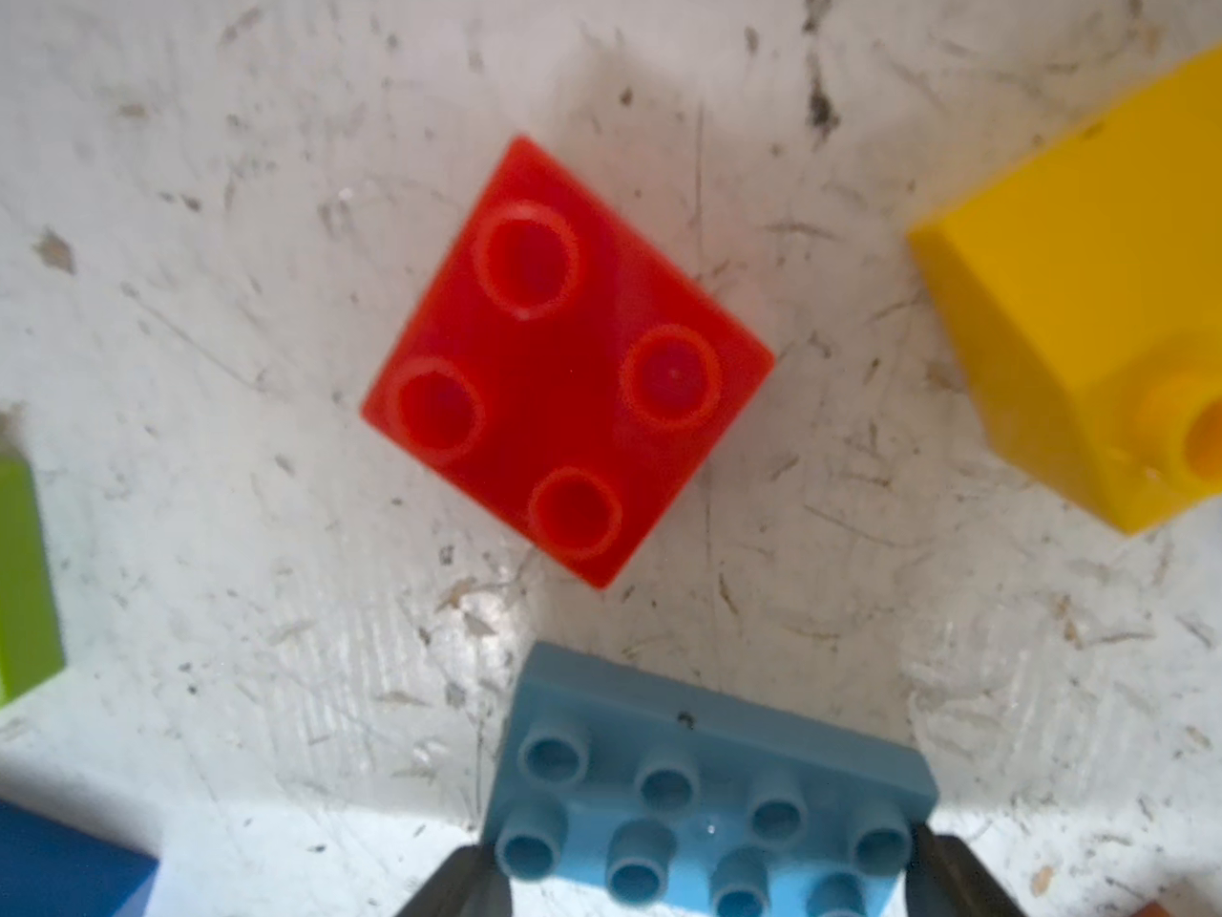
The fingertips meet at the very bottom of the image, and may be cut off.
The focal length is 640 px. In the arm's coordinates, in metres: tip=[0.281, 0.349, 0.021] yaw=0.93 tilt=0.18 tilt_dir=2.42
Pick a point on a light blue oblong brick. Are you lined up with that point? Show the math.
Light blue oblong brick: at (710, 810)
Going straight down, the gripper lands at: (701, 885)
Gap right in the picture ~ 0.002 m
Gap up in the picture ~ 0.013 m
Picture right, in the arm's axes = (cos(yaw), sin(yaw)) = (cos(0.93), sin(0.93)) = (0.598, 0.802)
Picture up, in the arm's axes = (-sin(yaw), cos(yaw)) = (-0.802, 0.598)
Move = gap right * picture right + gap up * picture up = 0.002 * (0.598, 0.802) + 0.013 * (-0.802, 0.598) = (-0.009, 0.009) m
Target = tip + move = (0.281, 0.349) + (-0.009, 0.009) = (0.272, 0.358) m
Distance to move = sqrt((-0.009)**2 + 0.009**2) = 0.013 m
Lined up (within 0.02 m)? 0.013 < 0.02, so yes
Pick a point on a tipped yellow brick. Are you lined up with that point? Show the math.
Tipped yellow brick: at (1186, 286)
Going straight down, the gripper lands at: (701, 885)
Gap right in the picture ~ 0.043 m
Gap up in the picture ~ 0.078 m
Picture right, in the arm's axes = (cos(yaw), sin(yaw)) = (cos(0.93), sin(0.93)) = (0.598, 0.802)
Picture up, in the arm's axes = (-sin(yaw), cos(yaw)) = (-0.802, 0.598)
Move = gap right * picture right + gap up * picture up = 0.043 * (0.598, 0.802) + 0.078 * (-0.802, 0.598) = (-0.037, 0.081) m
Target = tip + move = (0.281, 0.349) + (-0.037, 0.081) = (0.244, 0.430) m
Distance to move = sqrt((-0.037)**2 + 0.081**2) = 0.089 m
Lined up (within 0.02 m)? 0.089 >= 0.02, so no
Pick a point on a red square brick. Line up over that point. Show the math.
Red square brick: at (568, 360)
Going straight down, the gripper lands at: (701, 885)
Gap right in the picture ~ -0.014 m
Gap up in the picture ~ 0.072 m
Picture right, in the arm's axes = (cos(yaw), sin(yaw)) = (cos(0.93), sin(0.93)) = (0.598, 0.802)
Picture up, in the arm's axes = (-sin(yaw), cos(yaw)) = (-0.802, 0.598)
Move = gap right * picture right + gap up * picture up = -0.014 * (0.598, 0.802) + 0.072 * (-0.802, 0.598) = (-0.066, 0.032) m
Target = tip + move = (0.281, 0.349) + (-0.066, 0.032) = (0.215, 0.381) m
Distance to move = sqrt((-0.066)**2 + 0.032**2) = 0.073 m
Lined up to begin with (within 0.02 m)? 0.073 >= 0.02, so no
